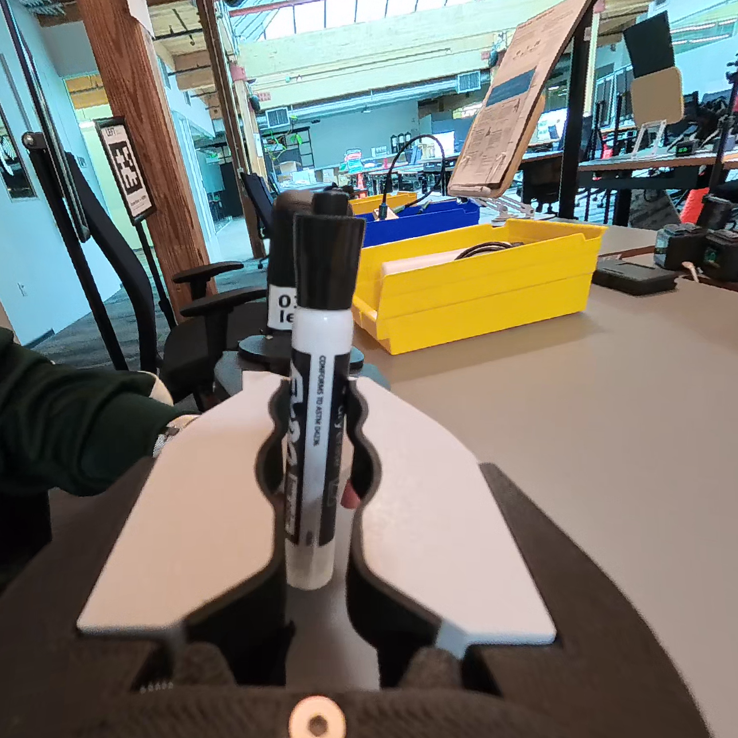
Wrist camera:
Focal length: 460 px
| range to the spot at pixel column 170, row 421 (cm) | 32.7 |
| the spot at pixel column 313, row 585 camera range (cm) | 15.0 |
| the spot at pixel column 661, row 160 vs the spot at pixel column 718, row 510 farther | spot at pixel column 661, row 160 |
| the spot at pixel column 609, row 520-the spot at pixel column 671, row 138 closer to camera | spot at pixel column 609, row 520 |
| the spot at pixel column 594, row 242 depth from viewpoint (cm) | 59.3 |
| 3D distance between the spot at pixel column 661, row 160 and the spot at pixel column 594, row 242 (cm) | 227.7 |
